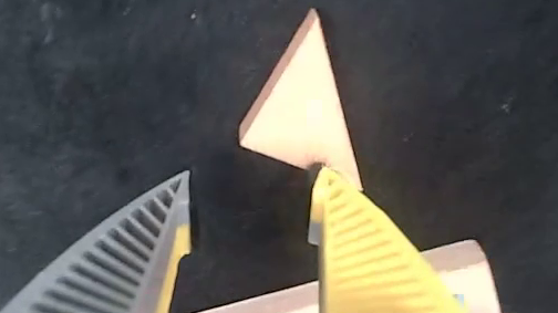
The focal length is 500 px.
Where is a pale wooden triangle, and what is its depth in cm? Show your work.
Pixel: (301, 106)
Opposite edges: (242, 122), (338, 98)
Apparent span = sqrt((338 - 242)^2 + (122 - 98)^2) = 99 px
Physical span: about 2.4 cm
Depth = focal length * physical span / apparent span = 500 * 2.4 / 99 = 12.1 cm
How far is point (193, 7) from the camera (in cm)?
11.0
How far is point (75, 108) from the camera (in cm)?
12.3
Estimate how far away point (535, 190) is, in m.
0.13
